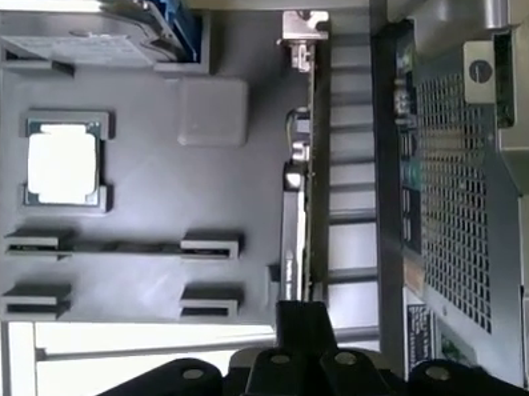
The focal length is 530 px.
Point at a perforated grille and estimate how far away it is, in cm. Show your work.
Position in the image: (451, 123)
Endpoints: (449, 75), (457, 307)
Span in pixels = √((457 - 449)² + (307 - 75)²) = 232 px
True span ≈ 10.9 cm
Distance from the camera = focal length × true span / span in pixels = 530 × 10.9 / 232 = 24.9 cm
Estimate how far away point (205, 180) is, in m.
0.344
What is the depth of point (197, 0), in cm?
35.8
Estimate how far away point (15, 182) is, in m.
0.337
